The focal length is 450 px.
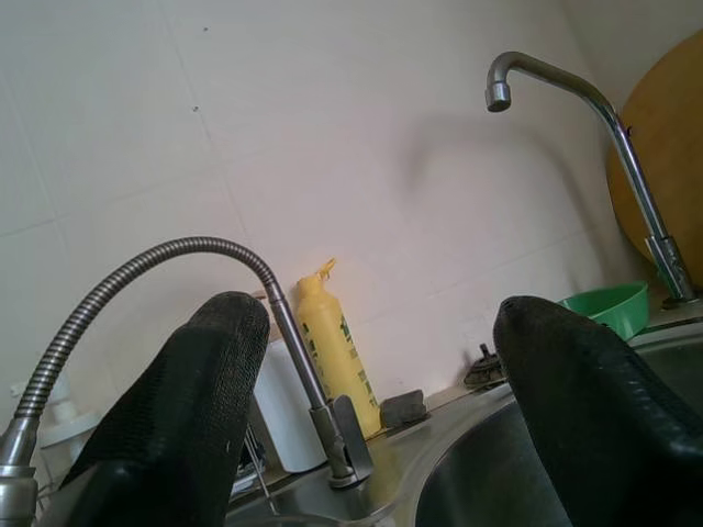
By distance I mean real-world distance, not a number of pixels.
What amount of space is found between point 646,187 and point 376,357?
0.39 metres

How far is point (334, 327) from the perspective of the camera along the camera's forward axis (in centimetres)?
50.7

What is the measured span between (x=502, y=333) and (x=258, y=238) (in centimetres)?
47.1

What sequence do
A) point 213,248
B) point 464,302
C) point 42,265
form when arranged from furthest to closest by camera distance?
point 464,302 > point 42,265 > point 213,248

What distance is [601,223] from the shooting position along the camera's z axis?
64.5 centimetres

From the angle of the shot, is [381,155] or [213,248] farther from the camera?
[381,155]

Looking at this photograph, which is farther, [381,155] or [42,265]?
[381,155]

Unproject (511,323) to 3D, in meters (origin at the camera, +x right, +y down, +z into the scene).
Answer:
(0.033, 0.013, 0.094)

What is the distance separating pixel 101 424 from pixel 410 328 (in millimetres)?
518

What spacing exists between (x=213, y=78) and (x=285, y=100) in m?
0.09

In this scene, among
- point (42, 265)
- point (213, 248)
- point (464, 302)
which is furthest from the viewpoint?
point (464, 302)

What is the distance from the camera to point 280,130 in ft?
1.88

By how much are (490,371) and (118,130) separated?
527 millimetres

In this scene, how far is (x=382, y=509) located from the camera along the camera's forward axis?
0.36 metres

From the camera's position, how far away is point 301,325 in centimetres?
51.5

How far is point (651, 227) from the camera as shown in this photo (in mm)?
541

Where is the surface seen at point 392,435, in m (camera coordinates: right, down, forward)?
(0.040, 0.187, 0.488)

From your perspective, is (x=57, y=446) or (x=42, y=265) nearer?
(x=57, y=446)

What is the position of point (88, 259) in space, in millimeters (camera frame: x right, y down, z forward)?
(-299, -4, 501)

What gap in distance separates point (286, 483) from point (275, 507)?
42 mm

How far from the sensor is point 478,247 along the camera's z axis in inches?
23.73

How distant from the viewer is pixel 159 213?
526mm

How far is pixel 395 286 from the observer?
0.57 meters
